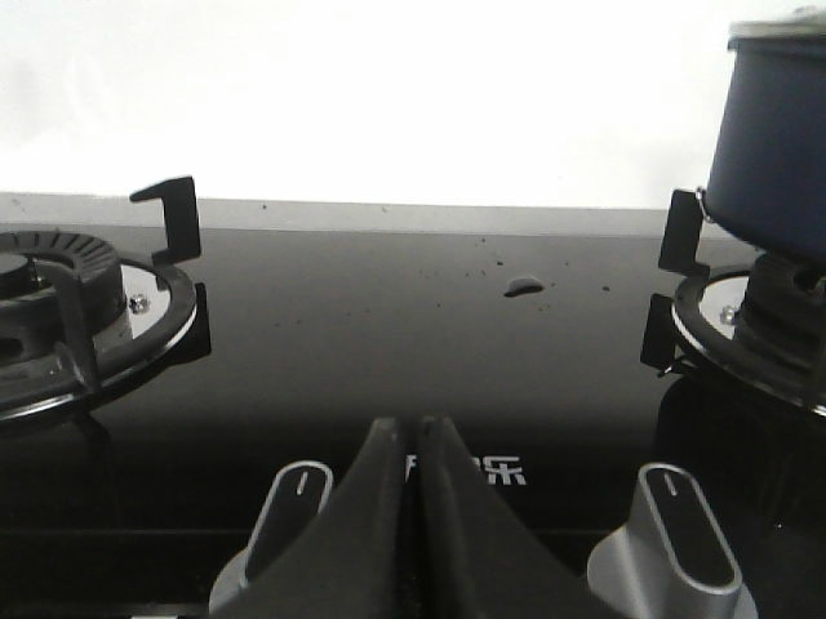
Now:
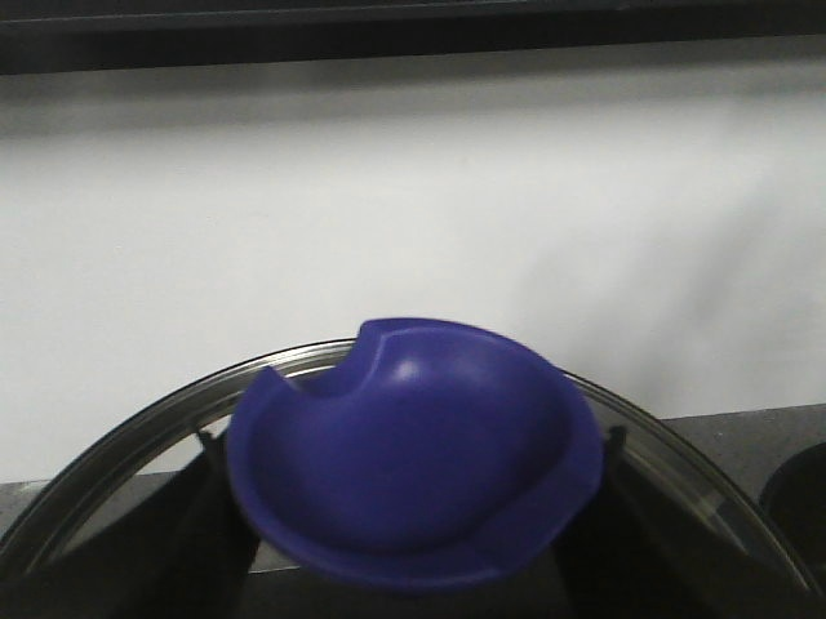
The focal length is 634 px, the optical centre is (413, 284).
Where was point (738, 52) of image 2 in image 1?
out of view
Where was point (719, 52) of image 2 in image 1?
out of view
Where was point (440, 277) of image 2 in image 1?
[474, 25]
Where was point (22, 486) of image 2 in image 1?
[95, 198]
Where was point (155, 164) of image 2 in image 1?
out of view
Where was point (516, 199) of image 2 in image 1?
out of view
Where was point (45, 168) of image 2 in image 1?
out of view
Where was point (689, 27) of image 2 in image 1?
out of view
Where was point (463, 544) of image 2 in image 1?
on the gripper
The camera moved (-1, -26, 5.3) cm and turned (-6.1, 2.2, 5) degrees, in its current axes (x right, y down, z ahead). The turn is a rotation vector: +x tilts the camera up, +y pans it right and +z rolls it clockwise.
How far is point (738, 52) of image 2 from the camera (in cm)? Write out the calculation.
In image 1: out of view, so can't triangulate
Depth: about 38.4 cm
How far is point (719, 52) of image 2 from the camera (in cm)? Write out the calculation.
In image 1: out of view, so can't triangulate
Depth: about 38.3 cm
